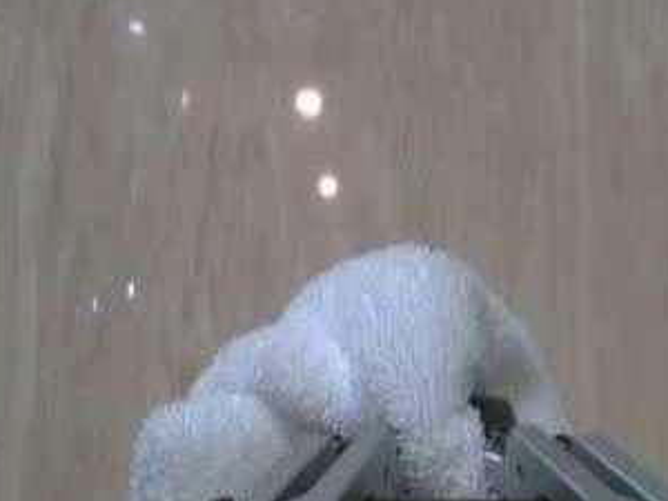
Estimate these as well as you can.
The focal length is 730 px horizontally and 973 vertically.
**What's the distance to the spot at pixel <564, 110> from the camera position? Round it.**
roughly 35 cm

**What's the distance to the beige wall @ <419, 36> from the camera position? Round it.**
roughly 36 cm

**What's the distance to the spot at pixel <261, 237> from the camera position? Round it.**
roughly 34 cm

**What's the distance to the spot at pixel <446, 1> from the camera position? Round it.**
roughly 36 cm

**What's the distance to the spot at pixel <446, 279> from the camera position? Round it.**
roughly 19 cm

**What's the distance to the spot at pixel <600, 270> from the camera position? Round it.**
roughly 34 cm

